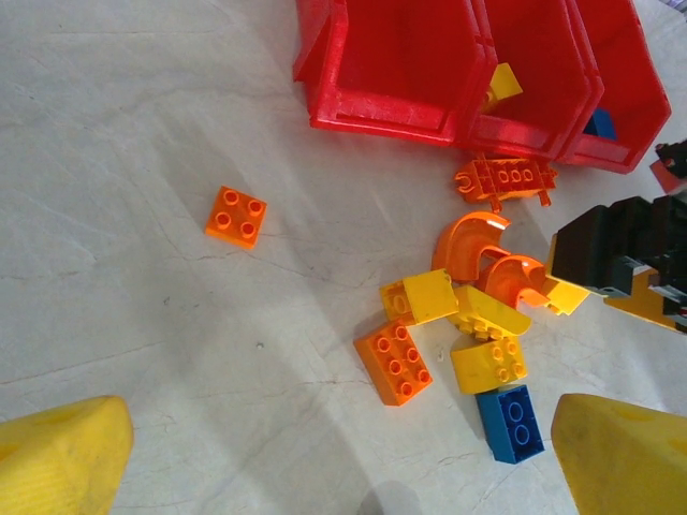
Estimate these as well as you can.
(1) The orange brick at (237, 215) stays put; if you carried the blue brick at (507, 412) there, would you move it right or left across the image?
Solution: left
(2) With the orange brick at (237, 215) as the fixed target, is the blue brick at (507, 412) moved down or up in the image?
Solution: up
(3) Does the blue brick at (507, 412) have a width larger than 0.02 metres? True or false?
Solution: true
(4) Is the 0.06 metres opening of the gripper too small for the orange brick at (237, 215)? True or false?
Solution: false
